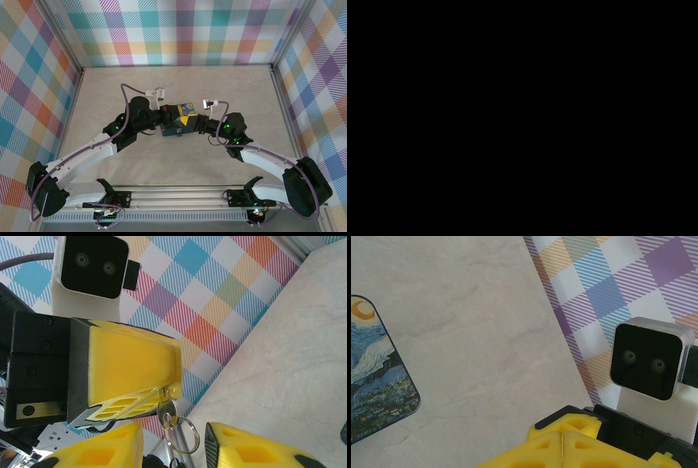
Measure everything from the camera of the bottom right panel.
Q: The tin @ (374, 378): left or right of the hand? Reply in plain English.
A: I'm going with left.
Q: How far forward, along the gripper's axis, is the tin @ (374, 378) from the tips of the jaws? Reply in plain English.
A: Around 5.4 inches to go.
